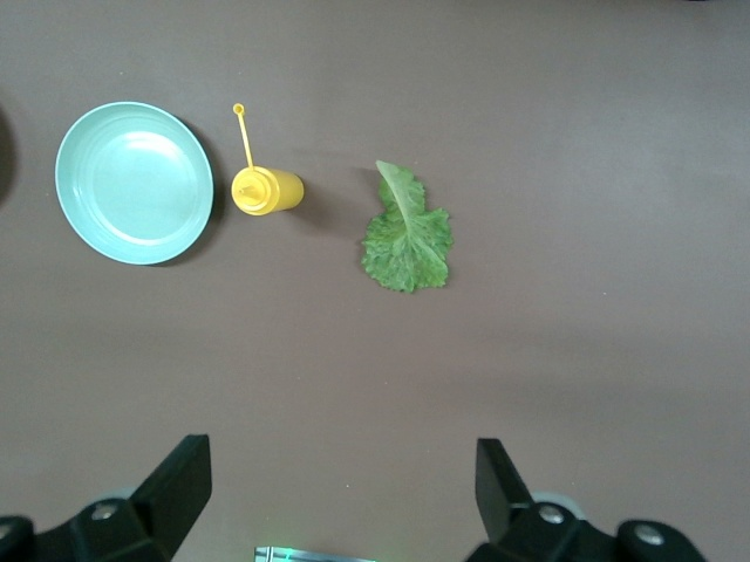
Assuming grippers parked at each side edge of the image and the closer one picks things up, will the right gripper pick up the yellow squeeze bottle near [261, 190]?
no
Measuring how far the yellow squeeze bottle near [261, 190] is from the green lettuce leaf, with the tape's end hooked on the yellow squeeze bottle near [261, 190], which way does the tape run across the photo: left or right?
right
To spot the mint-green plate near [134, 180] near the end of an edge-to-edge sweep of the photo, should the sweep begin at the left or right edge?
right
